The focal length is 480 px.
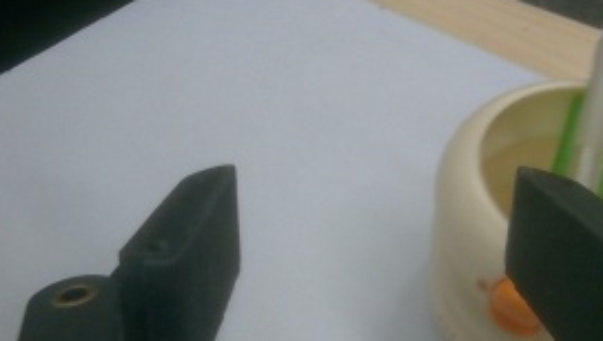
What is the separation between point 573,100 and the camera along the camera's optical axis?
175mm

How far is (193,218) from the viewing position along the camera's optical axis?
7.8cm

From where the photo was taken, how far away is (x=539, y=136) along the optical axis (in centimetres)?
18.5

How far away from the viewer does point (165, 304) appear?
2.70 inches

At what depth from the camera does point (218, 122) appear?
0.334 m

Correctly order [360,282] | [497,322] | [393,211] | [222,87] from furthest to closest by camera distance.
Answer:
[222,87], [393,211], [360,282], [497,322]

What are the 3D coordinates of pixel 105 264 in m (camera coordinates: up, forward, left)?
(-0.053, 0.275, 0.109)

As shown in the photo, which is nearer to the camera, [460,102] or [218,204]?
[218,204]

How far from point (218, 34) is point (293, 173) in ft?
0.554

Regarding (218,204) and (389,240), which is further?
(389,240)

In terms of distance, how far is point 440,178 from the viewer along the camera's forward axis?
6.74 inches

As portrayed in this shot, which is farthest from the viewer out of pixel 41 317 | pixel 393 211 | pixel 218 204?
pixel 393 211

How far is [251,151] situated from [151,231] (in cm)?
23.8

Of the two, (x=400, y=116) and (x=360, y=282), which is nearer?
(x=360, y=282)

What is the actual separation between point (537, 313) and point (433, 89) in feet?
0.827

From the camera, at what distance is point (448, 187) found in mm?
164

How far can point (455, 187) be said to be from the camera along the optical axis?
16.1cm

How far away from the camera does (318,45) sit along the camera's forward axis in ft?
1.220

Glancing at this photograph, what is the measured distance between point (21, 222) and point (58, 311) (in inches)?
11.01

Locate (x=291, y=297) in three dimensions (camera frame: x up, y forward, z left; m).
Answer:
(-0.065, 0.245, 0.005)

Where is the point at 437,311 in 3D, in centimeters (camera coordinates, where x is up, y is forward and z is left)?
(-6.2, 21.0, -6.1)

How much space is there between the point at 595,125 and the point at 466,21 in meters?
0.259

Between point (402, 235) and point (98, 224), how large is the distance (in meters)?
0.179
